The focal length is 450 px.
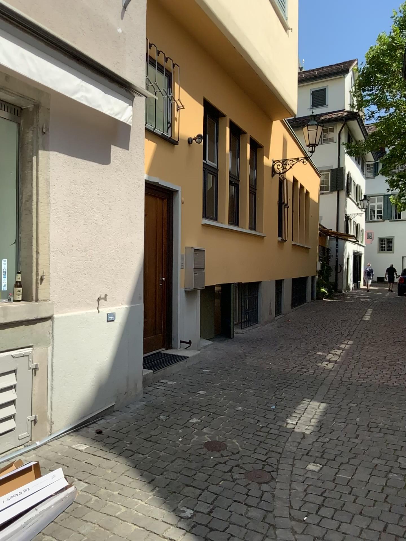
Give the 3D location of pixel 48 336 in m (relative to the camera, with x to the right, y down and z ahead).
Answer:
(-1.23, 0.53, 3.57)

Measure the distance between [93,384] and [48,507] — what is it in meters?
1.65

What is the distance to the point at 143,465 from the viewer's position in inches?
127

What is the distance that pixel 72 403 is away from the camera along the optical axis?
12.5 feet

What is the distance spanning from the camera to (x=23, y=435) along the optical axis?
338cm

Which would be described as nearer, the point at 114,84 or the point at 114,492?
the point at 114,492

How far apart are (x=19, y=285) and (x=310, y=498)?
2.63m

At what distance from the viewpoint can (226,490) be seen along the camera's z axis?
2971 millimetres

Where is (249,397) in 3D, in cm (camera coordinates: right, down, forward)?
(49, 139, 489)

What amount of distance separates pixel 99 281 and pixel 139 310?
0.66 m

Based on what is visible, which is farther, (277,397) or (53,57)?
(277,397)

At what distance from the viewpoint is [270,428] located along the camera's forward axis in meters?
4.06

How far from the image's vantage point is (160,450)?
349 centimetres

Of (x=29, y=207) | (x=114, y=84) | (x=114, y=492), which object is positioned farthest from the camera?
(x=114, y=84)

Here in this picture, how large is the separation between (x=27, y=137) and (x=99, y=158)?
70 cm

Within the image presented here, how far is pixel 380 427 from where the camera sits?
4.09 metres

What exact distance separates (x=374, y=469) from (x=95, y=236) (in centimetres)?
292

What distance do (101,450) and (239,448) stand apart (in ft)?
3.53

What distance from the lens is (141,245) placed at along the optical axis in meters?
4.71

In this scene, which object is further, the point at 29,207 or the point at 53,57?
the point at 29,207

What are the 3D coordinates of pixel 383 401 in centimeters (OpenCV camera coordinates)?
(190, 141, 480)

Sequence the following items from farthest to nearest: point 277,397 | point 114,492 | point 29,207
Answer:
point 277,397 → point 29,207 → point 114,492

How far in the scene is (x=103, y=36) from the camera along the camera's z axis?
4090mm
